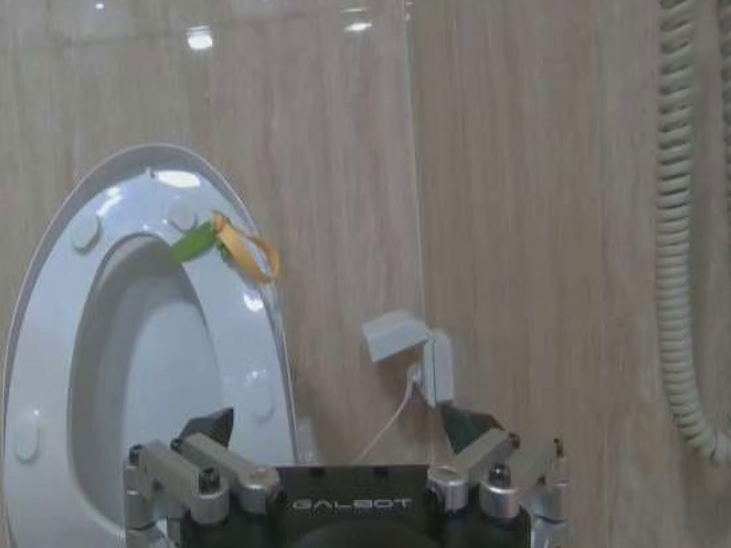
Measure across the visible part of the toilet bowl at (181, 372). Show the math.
Real size ≈ 36.9 cm
Edge pixels: (4, 372), (287, 372)
Apparent size = 287 - 4 = 283 px
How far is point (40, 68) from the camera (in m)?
0.85
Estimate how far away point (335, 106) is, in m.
0.90
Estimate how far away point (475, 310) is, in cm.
68.1
